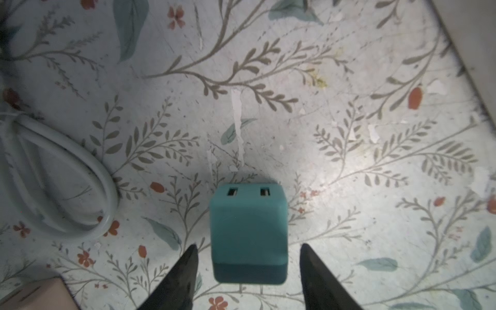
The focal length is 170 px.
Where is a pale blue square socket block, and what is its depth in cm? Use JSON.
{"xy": [248, 216], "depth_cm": 8.7}
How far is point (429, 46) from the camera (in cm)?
8.8
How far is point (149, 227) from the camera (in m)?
0.12
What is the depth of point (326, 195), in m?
0.11
